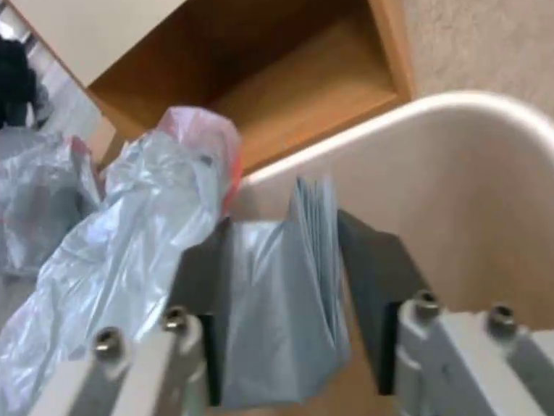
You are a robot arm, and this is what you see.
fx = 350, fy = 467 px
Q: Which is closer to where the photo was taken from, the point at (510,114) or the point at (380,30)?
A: The point at (510,114)
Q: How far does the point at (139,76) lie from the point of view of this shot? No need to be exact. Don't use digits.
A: Fifty-seven centimetres
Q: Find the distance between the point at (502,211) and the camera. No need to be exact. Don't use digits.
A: Eighteen centimetres
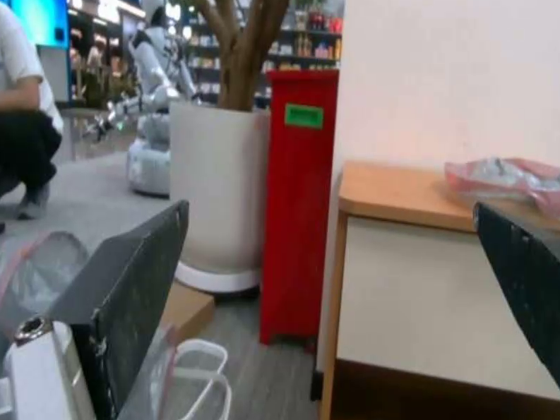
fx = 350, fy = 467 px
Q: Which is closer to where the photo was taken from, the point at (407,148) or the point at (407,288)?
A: The point at (407,288)
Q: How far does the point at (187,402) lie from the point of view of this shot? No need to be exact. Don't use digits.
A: Seventy-eight centimetres
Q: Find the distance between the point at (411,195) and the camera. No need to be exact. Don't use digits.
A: Forty-five centimetres
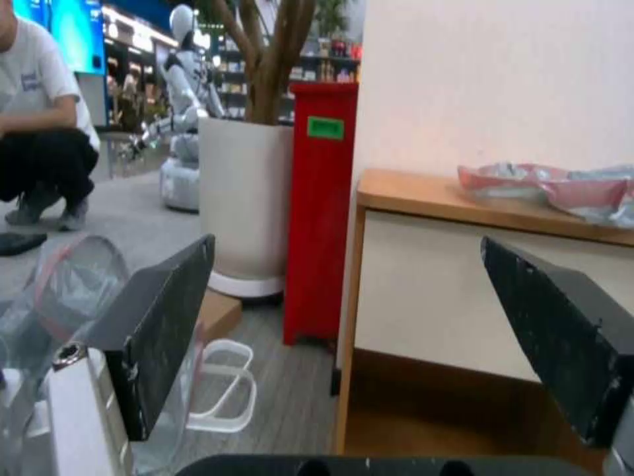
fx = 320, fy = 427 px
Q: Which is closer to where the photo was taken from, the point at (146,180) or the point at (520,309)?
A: The point at (520,309)
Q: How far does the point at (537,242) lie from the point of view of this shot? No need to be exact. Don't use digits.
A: Thirty-eight centimetres
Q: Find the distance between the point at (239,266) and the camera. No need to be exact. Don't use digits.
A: One hundred seven centimetres
